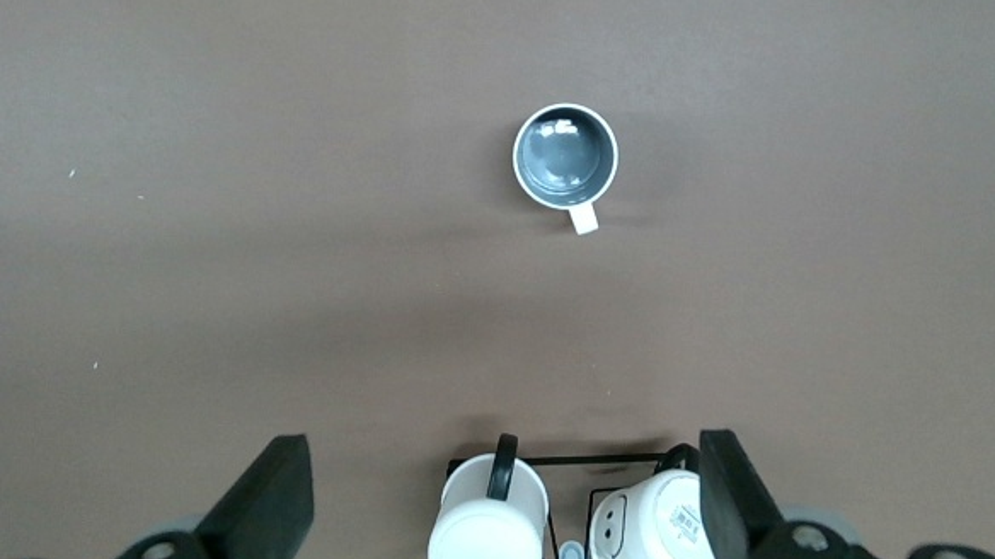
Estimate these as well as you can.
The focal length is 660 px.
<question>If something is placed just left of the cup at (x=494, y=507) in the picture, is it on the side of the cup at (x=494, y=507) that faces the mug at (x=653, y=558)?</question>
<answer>no</answer>
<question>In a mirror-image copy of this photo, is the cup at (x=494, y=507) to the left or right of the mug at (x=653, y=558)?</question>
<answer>right</answer>
